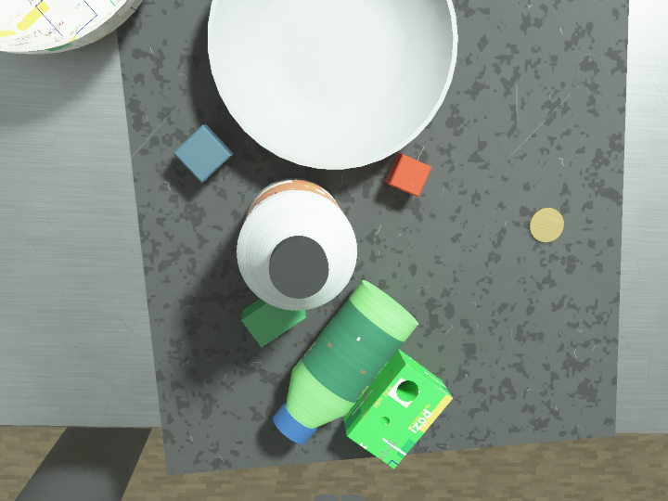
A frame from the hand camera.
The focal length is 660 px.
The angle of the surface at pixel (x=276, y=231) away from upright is 36 degrees.
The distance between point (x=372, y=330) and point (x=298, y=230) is 11.9 cm.
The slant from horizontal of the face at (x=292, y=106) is 29 degrees.
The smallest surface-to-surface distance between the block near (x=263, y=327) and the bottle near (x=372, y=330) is 1.6 cm.
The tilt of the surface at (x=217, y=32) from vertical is 31 degrees.
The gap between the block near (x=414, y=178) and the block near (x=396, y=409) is 11.6 cm.
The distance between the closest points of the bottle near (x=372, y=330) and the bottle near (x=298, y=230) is 2.4 cm.
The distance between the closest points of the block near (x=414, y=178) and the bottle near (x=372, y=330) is 6.8 cm.
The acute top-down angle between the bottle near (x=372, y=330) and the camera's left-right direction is 53 degrees.
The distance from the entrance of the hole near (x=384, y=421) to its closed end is 0.4 cm.
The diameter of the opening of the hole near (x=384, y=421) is 0.7 cm.
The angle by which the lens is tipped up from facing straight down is 12 degrees.
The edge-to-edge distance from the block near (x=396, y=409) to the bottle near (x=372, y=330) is 1.0 cm.
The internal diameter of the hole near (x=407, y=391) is 1.6 cm.
